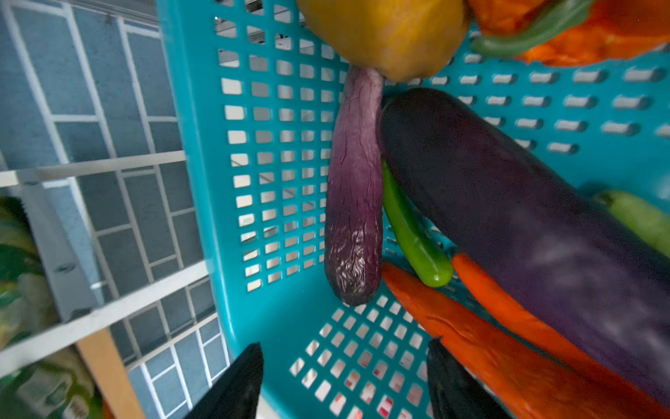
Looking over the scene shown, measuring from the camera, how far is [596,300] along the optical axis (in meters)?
0.076

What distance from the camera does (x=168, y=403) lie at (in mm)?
419

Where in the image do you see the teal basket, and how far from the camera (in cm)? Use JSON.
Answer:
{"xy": [283, 326], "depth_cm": 16.1}

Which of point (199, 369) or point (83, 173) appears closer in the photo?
point (83, 173)

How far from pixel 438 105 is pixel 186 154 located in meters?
0.122

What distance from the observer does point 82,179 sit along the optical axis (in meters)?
0.271

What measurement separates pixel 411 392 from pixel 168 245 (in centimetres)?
38.4

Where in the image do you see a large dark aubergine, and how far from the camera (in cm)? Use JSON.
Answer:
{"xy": [525, 217], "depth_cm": 8.5}

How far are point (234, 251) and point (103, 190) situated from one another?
0.913 ft

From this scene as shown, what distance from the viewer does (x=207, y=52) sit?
0.101 meters

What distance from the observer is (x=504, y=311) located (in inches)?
4.79

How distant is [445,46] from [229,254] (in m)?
0.142

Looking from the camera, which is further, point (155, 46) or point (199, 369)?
point (199, 369)

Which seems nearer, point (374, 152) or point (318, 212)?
point (374, 152)

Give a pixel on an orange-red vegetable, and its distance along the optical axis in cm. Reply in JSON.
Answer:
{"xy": [489, 355], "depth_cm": 11.7}

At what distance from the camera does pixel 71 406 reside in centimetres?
11.7

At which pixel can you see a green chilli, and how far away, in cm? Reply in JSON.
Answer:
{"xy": [409, 236], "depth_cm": 15.0}

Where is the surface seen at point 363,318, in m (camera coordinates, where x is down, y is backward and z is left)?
(0.067, -0.167, -0.017)

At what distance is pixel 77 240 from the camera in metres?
0.280

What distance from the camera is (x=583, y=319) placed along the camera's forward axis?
7.9 cm

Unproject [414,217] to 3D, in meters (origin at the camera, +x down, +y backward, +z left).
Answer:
(0.000, -0.152, -0.048)

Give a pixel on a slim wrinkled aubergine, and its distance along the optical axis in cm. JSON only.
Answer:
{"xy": [357, 203], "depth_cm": 14.2}
